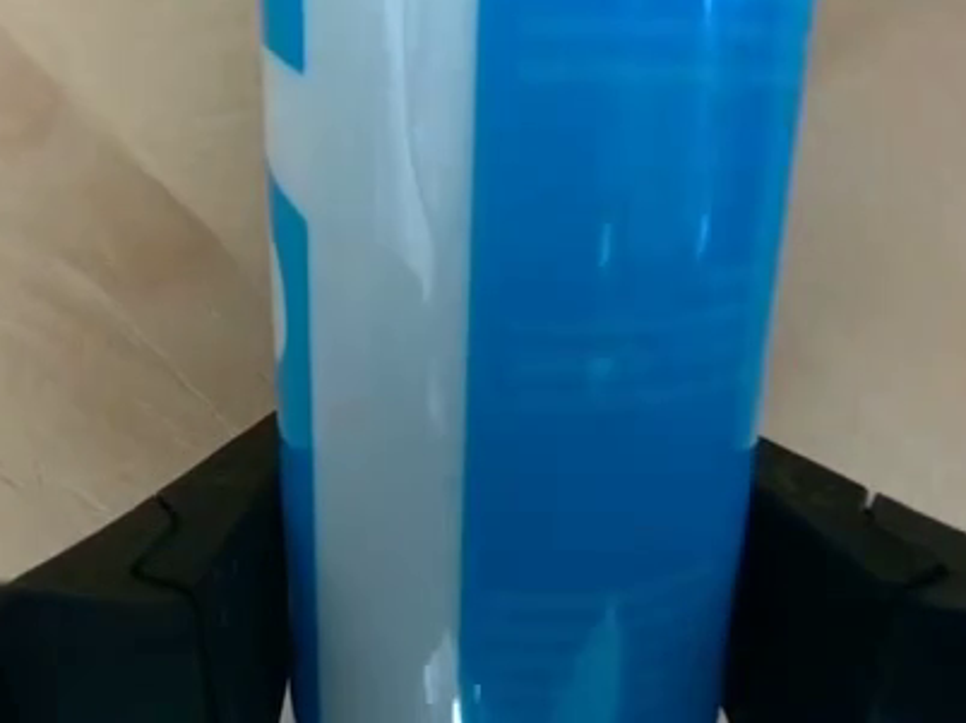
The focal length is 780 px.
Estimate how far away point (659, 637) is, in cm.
7.1
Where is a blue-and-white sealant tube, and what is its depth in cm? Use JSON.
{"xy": [549, 291], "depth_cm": 6.3}
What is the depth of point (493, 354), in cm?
6.5
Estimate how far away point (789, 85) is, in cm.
6.5
